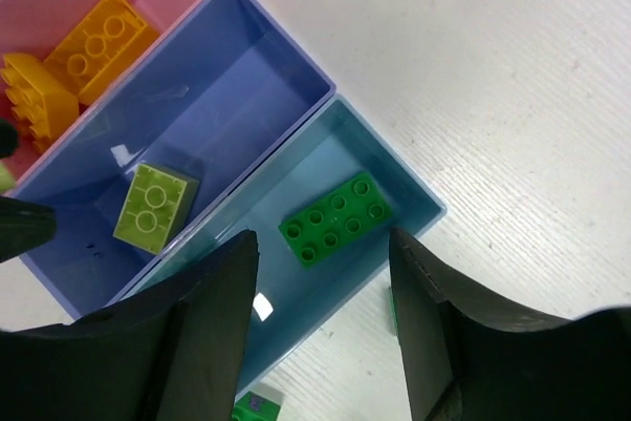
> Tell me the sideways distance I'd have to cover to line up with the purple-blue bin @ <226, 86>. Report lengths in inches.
Left 2.5 in.
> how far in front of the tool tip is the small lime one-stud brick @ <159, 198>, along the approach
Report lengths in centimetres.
About 6.9 cm.
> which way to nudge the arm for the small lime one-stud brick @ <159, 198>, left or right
Left.
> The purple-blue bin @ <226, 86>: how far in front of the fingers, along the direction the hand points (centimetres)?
About 13.4 cm.
